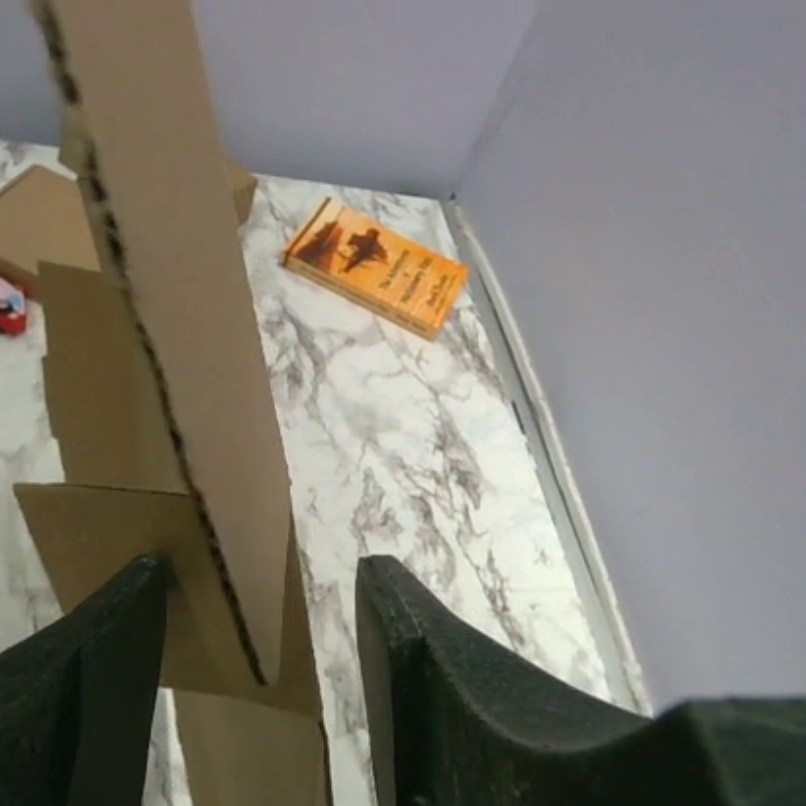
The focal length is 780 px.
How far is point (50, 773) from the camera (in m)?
0.080
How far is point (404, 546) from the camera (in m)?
0.623
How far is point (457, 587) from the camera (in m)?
0.613
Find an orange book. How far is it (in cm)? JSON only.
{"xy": [375, 265], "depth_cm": 78.8}
